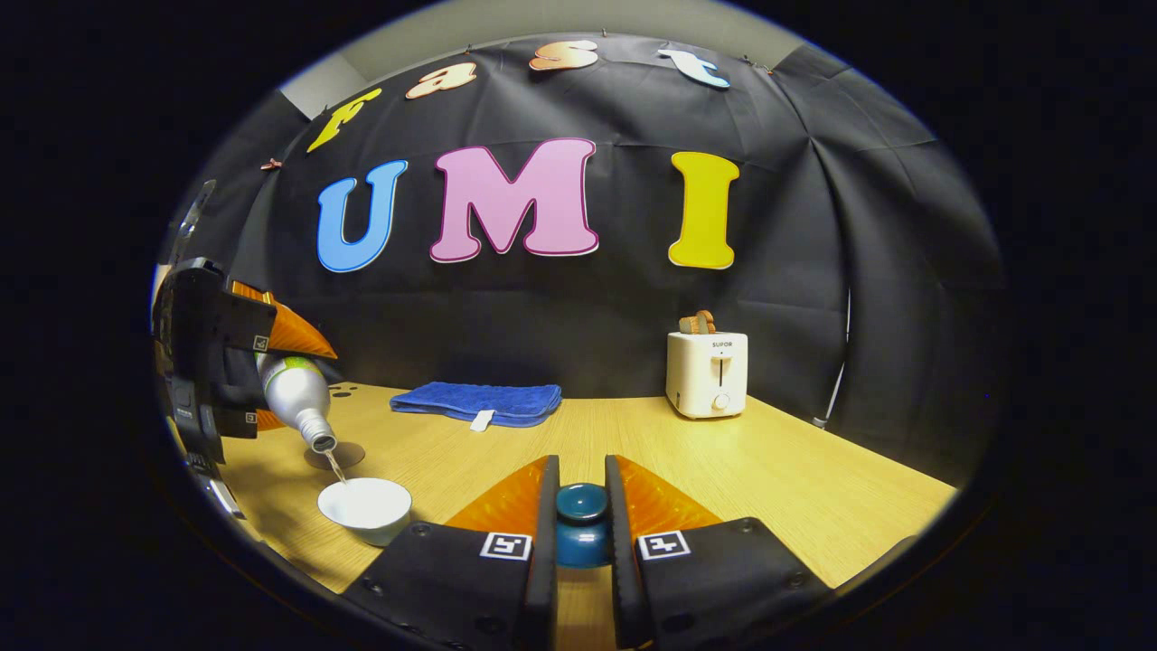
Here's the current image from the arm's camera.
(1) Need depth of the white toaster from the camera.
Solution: approx. 18.0 inches
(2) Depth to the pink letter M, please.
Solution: approx. 21.0 inches
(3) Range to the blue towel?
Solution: approx. 21.0 inches
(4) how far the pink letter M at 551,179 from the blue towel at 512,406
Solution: approx. 21.1 inches
